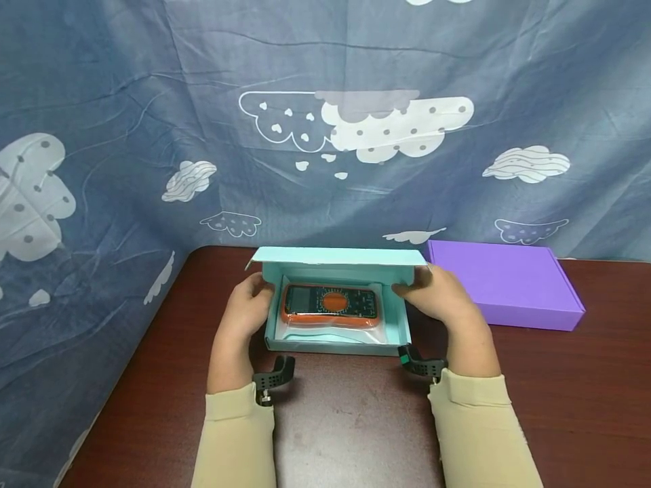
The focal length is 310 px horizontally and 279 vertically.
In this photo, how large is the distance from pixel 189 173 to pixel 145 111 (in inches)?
5.27

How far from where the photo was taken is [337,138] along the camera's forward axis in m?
0.468

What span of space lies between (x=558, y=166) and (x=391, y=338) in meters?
0.423

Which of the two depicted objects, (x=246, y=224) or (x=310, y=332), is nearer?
(x=310, y=332)

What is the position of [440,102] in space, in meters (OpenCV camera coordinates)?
(0.151, -0.208, 0.423)

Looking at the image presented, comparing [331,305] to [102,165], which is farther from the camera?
[331,305]

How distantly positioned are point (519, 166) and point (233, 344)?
57.3 centimetres

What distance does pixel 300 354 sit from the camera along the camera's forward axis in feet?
1.727

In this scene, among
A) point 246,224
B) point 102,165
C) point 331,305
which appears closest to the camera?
point 102,165

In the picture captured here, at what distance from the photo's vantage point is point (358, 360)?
20.45 inches

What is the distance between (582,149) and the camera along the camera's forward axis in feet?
1.688

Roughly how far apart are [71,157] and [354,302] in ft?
1.551

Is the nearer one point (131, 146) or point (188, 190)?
point (131, 146)

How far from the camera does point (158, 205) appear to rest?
1.763ft

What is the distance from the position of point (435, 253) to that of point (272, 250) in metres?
0.340

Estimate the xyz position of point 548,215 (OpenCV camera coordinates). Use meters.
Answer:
(0.406, -0.058, 0.593)

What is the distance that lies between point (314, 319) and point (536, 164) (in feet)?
1.581

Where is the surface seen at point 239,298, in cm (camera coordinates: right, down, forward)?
(-12.3, 8.6, 44.1)

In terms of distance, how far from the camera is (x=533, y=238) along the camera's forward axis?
2.086 feet

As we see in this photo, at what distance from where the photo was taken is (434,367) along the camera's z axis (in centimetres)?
40.2

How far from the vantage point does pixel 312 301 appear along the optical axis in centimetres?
55.8

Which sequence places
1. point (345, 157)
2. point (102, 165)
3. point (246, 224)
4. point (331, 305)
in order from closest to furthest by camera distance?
point (102, 165), point (345, 157), point (331, 305), point (246, 224)

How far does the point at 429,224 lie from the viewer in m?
0.666
